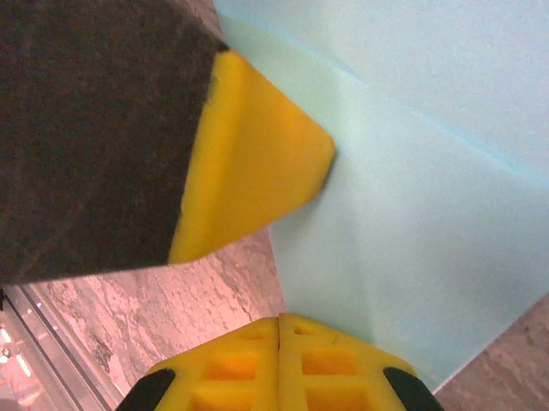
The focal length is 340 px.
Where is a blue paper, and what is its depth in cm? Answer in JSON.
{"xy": [418, 254], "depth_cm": 7.2}
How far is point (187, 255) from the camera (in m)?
0.06
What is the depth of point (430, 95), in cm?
6.5
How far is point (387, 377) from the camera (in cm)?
6.0
